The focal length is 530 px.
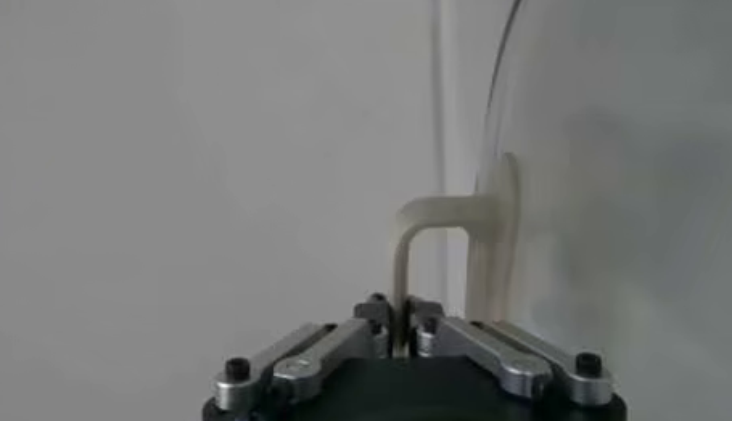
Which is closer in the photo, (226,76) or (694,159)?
(694,159)

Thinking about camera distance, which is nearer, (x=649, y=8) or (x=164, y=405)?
(x=649, y=8)

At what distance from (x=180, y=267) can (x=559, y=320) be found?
14.44 inches

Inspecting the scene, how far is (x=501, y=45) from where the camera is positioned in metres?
0.317

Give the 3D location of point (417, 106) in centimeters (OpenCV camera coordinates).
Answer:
(4.8, -9.7, 49.2)

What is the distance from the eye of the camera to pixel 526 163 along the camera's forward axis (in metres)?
0.298

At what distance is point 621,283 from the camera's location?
0.711 feet

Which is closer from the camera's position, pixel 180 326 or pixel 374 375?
pixel 374 375

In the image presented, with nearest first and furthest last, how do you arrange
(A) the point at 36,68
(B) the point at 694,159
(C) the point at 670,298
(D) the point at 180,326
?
(B) the point at 694,159 → (C) the point at 670,298 → (A) the point at 36,68 → (D) the point at 180,326

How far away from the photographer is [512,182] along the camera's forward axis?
0.324 metres

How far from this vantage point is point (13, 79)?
447 millimetres

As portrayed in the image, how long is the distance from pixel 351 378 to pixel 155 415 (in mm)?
482

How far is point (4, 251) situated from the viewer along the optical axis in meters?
0.493

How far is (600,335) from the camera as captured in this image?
23.8 centimetres

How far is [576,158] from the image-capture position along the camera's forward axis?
0.790 ft

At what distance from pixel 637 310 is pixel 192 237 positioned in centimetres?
40.7

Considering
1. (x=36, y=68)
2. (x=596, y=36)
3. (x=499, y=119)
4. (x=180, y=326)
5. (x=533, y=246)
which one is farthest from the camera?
(x=180, y=326)

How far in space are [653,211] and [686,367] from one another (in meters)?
0.054

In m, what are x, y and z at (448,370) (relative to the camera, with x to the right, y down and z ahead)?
(0.026, 0.050, 0.168)

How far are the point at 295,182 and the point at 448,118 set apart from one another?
0.508 ft

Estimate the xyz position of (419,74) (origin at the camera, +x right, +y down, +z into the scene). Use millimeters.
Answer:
(49, -126, 483)

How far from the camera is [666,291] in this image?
7.39 inches

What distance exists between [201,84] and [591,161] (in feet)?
1.158
